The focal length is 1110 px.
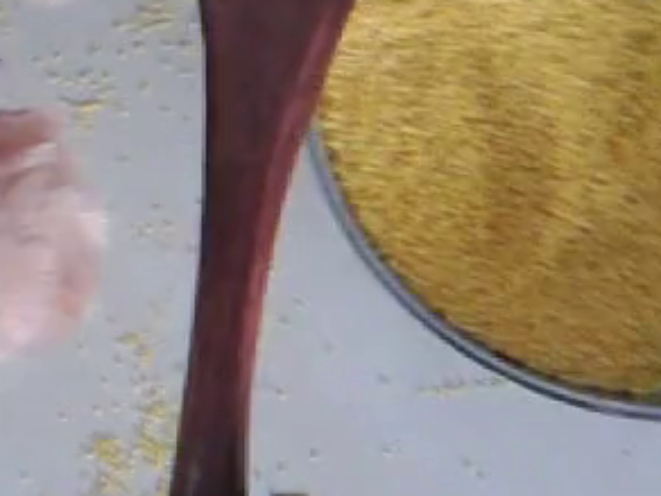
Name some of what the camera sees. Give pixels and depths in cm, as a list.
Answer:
- wooden spoon (247, 127): 10.7 cm

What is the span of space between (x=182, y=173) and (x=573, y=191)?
0.115 meters

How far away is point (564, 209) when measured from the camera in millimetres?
248

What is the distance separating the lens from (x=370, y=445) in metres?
0.299

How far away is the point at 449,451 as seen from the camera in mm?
295

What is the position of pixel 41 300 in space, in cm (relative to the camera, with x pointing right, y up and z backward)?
(-5.2, -0.9, -19.7)

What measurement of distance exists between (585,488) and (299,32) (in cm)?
20.8

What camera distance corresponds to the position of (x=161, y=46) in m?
0.317

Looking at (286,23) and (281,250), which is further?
(281,250)

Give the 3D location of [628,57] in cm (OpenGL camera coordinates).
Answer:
(6.4, 4.1, -25.6)

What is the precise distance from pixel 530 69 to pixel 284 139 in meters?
0.157

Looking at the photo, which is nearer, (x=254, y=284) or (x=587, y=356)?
(x=254, y=284)

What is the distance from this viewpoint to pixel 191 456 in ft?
0.338

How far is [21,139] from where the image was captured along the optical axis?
0.678 feet

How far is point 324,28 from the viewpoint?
0.109 meters

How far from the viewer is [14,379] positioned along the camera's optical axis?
1.054ft

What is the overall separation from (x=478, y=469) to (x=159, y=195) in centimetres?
11.5

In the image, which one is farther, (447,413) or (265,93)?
(447,413)
